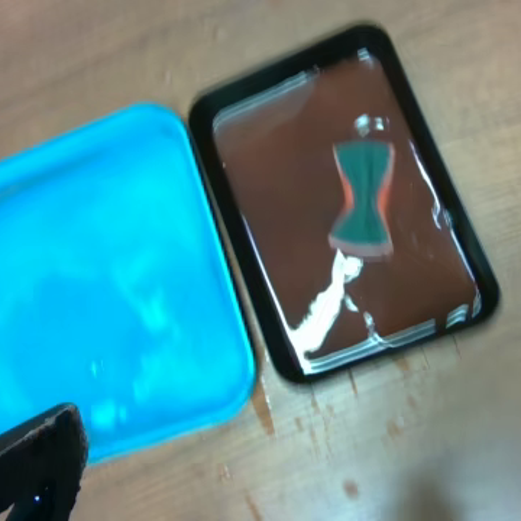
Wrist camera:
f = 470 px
State the lateral offset of the dark tray at 284,190 with respect to the gripper tips. Measure in inches. Roughly is fine. Format: JSON Positive means right.
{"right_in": -1}
Distance of the dark tray at 284,190 from the lens? Measure in inches. Roughly is fine. Format: JSON
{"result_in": 17}
